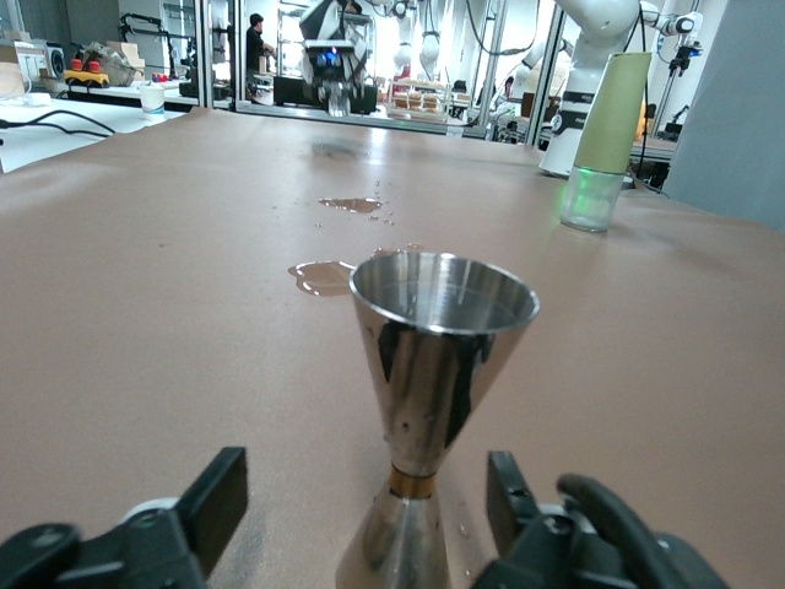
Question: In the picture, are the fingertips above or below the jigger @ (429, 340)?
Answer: below

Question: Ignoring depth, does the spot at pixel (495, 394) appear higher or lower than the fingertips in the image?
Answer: higher

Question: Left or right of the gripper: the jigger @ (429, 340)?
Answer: right

